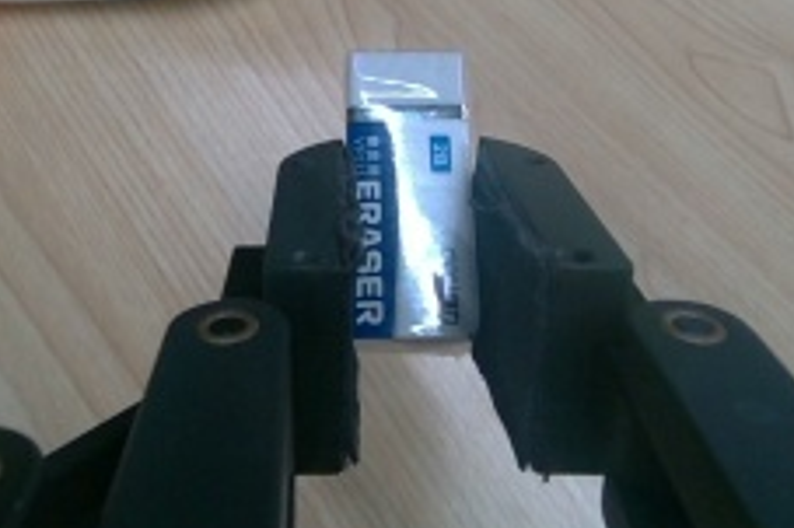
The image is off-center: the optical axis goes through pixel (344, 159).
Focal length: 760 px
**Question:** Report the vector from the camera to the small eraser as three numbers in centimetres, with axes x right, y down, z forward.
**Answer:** (0.7, 0.6, 8.9)

